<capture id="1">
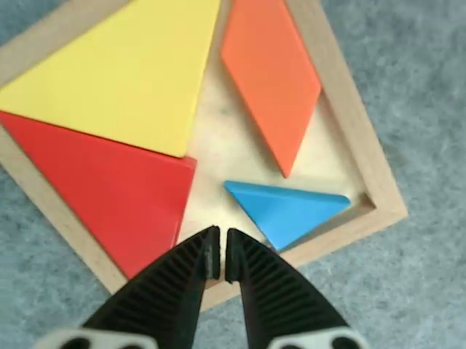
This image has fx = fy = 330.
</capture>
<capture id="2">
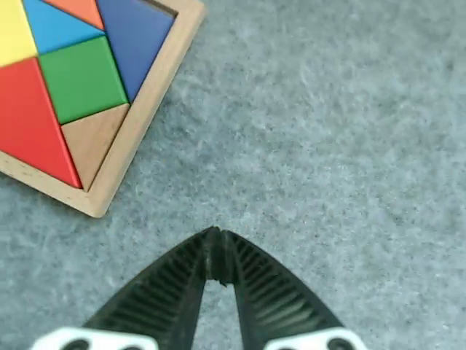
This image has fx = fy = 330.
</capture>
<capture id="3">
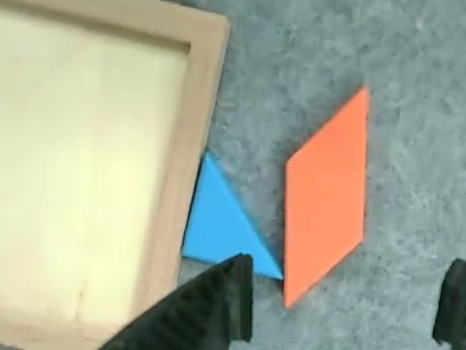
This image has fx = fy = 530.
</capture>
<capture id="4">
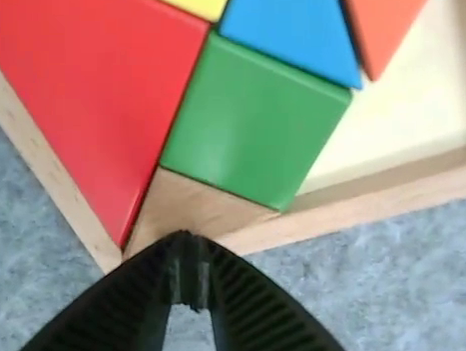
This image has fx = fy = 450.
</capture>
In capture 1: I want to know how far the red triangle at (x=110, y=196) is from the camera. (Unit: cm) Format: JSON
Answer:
{"estimate_cm": 12.2}
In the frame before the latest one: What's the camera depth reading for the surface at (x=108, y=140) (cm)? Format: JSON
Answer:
{"estimate_cm": 18.2}
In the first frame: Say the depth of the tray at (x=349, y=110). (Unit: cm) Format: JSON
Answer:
{"estimate_cm": 11.4}
